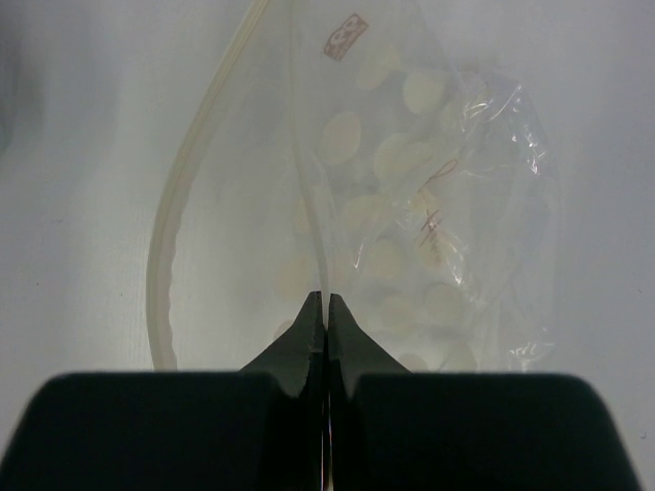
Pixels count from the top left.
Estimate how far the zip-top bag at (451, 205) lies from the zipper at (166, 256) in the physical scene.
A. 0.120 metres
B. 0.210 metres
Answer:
B
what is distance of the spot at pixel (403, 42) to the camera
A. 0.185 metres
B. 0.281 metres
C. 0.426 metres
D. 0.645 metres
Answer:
B
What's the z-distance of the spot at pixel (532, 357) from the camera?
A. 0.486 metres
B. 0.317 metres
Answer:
B
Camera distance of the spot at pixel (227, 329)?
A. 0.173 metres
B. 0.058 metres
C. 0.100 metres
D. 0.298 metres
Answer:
D
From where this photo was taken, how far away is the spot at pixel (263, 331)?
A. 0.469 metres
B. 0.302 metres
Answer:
B
